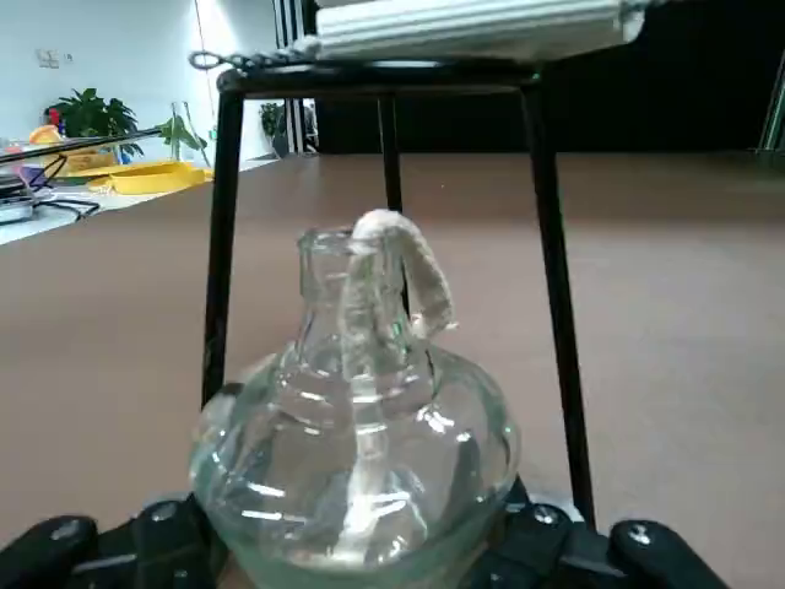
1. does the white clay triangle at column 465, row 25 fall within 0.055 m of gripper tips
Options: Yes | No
No
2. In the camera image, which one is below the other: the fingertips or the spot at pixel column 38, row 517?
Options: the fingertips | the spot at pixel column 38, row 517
the spot at pixel column 38, row 517
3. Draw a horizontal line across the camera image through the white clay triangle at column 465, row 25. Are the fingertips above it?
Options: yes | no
no
